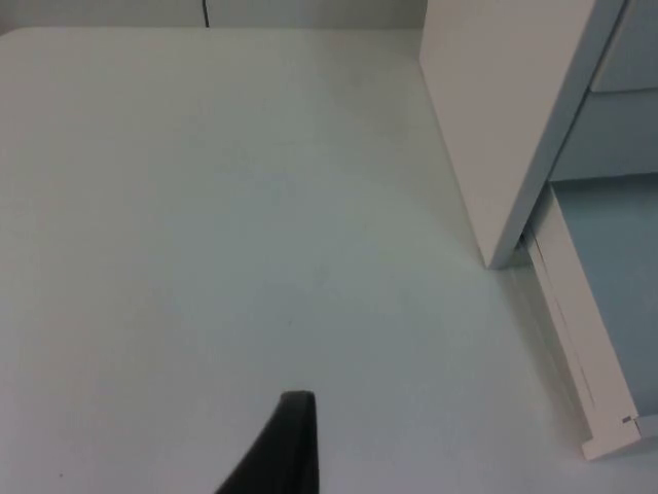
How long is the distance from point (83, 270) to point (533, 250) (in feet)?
1.10

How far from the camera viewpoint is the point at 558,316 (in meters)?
0.44

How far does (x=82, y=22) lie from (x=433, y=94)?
35.9cm

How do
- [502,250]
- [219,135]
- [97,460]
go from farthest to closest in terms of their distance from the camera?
[219,135] → [502,250] → [97,460]

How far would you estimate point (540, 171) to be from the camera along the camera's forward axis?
1.318 feet

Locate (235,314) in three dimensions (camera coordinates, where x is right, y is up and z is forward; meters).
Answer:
(-0.071, -0.041, 0.458)

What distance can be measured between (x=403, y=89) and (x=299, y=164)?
140 millimetres

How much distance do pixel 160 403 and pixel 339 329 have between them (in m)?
0.13

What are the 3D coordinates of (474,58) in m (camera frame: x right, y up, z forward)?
(0.105, 0.149, 0.474)

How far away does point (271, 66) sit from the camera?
0.62 meters

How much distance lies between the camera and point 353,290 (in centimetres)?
47.4

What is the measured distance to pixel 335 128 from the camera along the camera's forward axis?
0.57 metres

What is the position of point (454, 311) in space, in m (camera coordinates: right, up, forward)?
(0.090, -0.039, 0.467)

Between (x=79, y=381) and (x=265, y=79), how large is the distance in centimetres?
33.2

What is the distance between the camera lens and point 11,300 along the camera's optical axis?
459 millimetres

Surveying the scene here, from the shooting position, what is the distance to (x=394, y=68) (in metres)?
0.63

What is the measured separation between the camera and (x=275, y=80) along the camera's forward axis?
0.61m

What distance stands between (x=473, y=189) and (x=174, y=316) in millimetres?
250

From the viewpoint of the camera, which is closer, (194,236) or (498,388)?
(498,388)

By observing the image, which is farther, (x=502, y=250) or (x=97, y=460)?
(x=502, y=250)

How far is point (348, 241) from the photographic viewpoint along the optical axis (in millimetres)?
501

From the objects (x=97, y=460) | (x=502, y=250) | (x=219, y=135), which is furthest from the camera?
(x=219, y=135)

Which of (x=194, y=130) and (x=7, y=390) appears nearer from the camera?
(x=7, y=390)
